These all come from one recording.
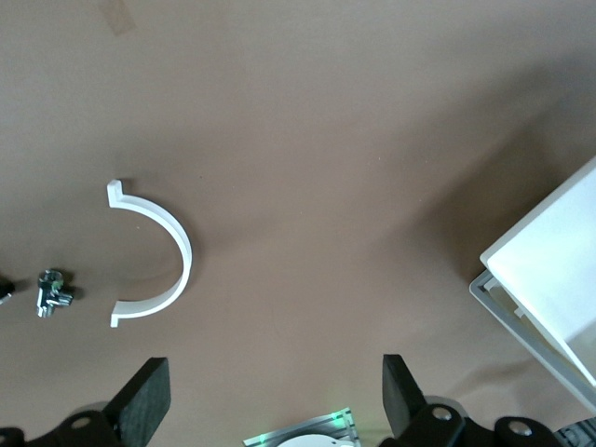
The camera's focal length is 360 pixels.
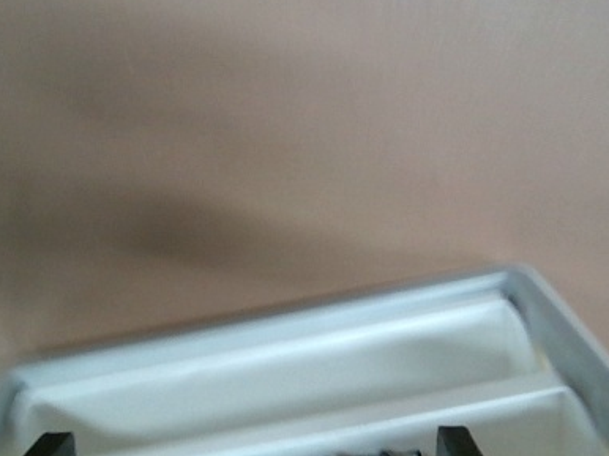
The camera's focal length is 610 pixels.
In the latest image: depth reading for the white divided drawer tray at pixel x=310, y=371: 30.8 centimeters.
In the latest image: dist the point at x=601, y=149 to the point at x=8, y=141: 28.0 centimeters.
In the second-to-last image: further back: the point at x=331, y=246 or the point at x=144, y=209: The point at x=331, y=246.
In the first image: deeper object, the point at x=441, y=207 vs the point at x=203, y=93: The point at x=441, y=207.
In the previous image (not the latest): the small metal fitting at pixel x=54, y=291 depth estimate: 44.0 centimeters.
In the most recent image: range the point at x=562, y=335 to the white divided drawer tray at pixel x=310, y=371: 12.0 centimeters.
